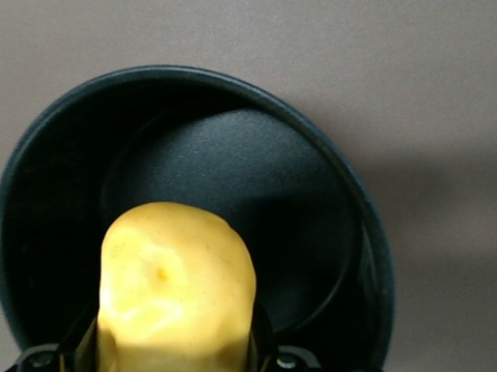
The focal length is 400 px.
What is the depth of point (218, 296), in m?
0.126
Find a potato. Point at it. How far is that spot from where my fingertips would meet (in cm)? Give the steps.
Where the fingertips would meet: pixel (177, 324), depth ≈ 16.4 cm
Potato: pixel (175, 317), depth ≈ 12.2 cm
Ahead = object depth − fingertip depth = 12.2 − 16.4 = -4.2 cm
Right of the fingertips ≈ 0.2 cm
Down from the fingertips ≈ -1.7 cm
Straight-line distance = √(ahead² + right² + down²) = √((-4.2)² + 0.2² + (-1.7)²) = 4.5 cm
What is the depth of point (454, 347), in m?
0.210
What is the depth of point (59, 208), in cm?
19.4
